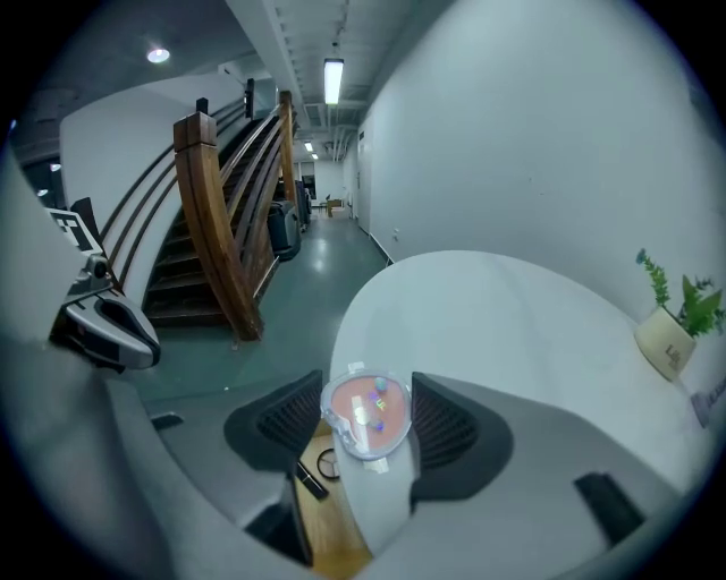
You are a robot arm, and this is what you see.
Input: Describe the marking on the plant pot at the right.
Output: The pale pot has dark lettering printed on its side.
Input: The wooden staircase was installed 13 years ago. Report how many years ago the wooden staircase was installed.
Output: The wooden staircase was installed 13 years ago.
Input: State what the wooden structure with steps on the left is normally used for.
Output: It is normally used for walking up or down between floors.
Input: What's the difference between how far the spot at pixel <437, 204> is and how far the pink compact @ <369, 418> is from the camera (centimetres)? No need to be exact.
Output: 85 cm
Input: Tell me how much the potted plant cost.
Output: Can't tell from the photo.
